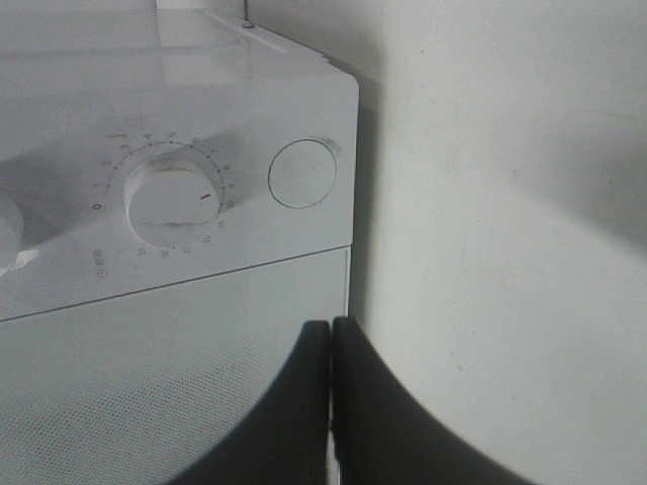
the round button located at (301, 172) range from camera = 24.1 cm
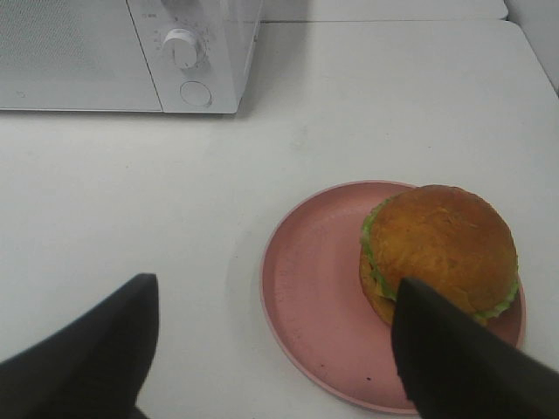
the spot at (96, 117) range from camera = 56.1 cm
